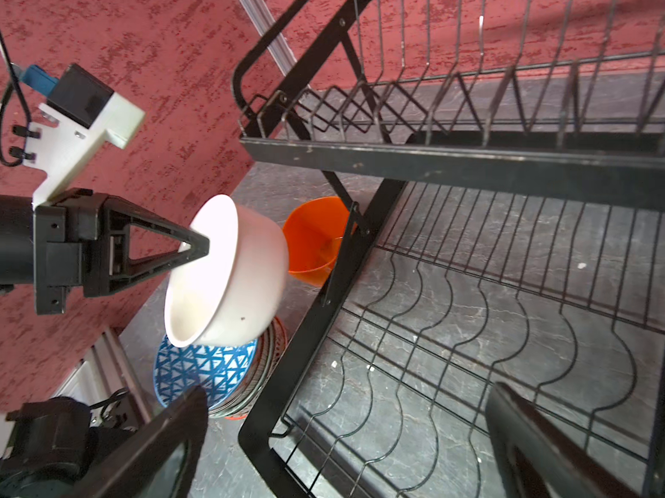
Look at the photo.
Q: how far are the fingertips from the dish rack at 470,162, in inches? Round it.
About 4 in
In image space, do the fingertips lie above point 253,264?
No
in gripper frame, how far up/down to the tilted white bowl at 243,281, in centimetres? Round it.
3 cm down
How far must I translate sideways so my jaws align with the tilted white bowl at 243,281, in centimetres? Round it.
7 cm left
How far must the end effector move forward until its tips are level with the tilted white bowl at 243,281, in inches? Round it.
About 4 in
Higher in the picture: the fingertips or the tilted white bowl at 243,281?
The tilted white bowl at 243,281
